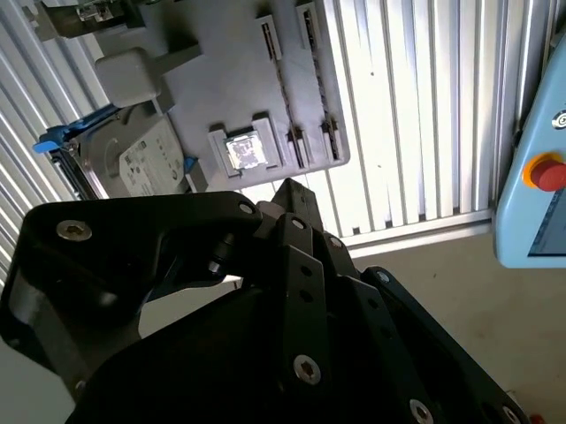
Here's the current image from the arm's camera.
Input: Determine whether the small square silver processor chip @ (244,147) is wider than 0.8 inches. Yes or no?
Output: Yes
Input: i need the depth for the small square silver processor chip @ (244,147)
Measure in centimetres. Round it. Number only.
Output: 36
